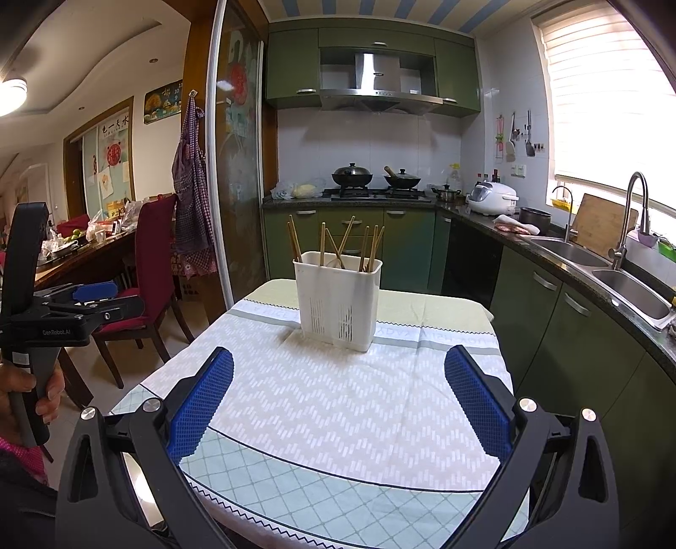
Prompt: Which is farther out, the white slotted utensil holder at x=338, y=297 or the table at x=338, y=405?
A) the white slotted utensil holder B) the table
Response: A

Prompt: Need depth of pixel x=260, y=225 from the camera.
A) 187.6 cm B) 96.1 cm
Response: A

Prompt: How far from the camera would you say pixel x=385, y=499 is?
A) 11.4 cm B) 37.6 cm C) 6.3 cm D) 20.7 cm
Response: D

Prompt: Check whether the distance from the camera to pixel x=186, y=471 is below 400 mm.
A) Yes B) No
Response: A

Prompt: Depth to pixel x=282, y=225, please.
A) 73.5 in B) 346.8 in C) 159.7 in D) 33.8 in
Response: A

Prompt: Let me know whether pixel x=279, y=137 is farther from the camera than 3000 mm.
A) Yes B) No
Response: B

